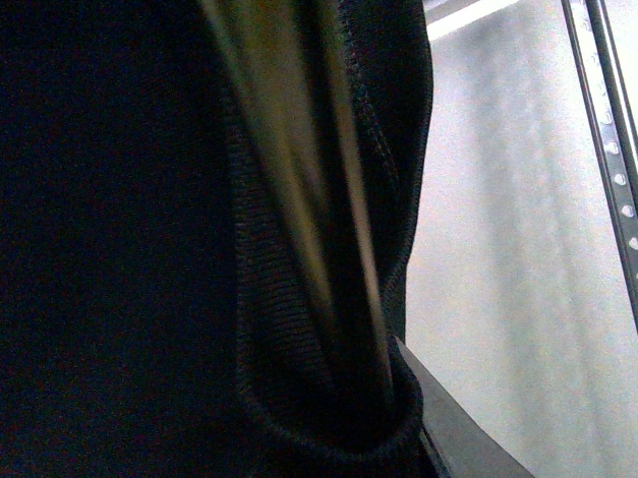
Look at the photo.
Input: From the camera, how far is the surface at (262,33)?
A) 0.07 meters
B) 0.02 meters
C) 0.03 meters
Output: A
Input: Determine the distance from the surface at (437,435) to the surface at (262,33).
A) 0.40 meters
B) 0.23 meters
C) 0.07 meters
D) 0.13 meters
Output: C
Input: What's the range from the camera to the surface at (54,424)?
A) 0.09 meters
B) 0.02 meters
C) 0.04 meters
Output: A
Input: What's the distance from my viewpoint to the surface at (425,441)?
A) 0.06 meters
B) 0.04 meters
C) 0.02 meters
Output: A
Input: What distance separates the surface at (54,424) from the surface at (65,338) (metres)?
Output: 0.02 meters
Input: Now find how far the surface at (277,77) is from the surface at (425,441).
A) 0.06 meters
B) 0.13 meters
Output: A
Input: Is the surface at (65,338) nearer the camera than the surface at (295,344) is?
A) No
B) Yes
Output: A
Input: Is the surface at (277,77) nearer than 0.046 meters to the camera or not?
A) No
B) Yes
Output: A
